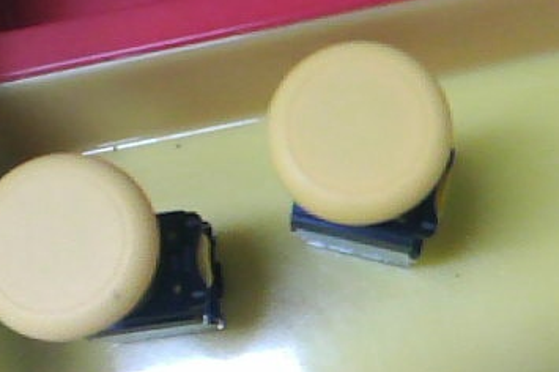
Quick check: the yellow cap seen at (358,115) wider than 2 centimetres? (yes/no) Yes
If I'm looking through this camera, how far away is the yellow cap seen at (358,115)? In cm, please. 15.8 centimetres
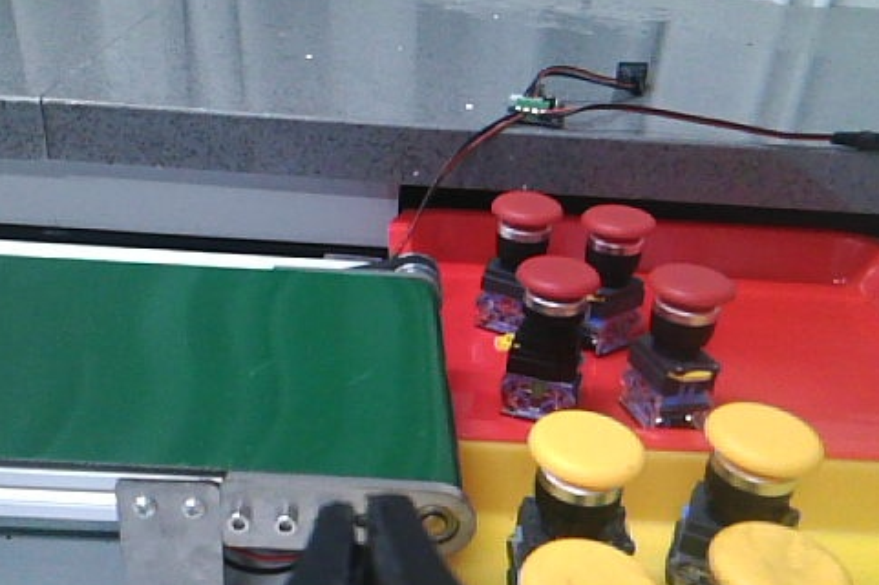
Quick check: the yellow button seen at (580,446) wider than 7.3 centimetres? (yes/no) No
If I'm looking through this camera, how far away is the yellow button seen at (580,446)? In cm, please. 29.5 centimetres
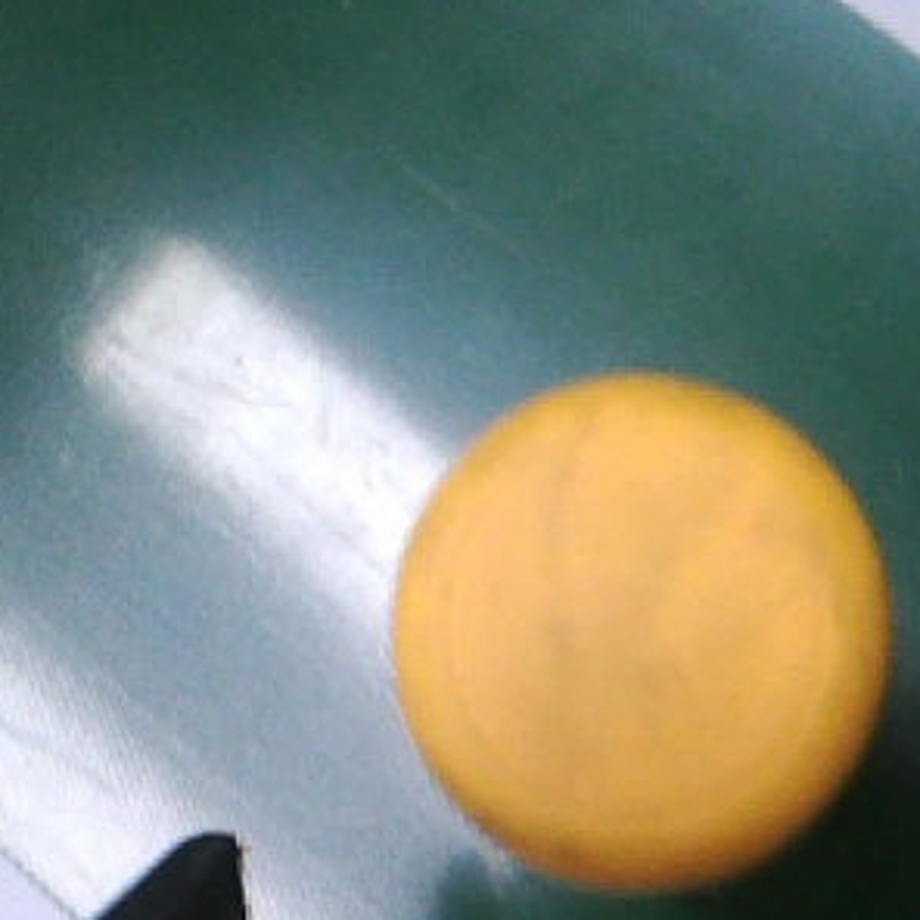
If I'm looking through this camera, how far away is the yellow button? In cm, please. 11.5 centimetres
